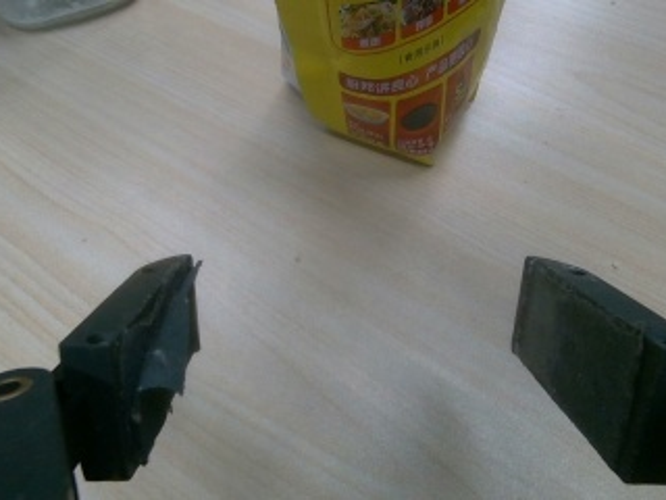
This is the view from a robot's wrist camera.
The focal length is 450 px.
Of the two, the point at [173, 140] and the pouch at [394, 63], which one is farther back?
the point at [173, 140]

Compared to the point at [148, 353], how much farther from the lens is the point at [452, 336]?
0.072 m

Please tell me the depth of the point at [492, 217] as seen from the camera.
0.168 m

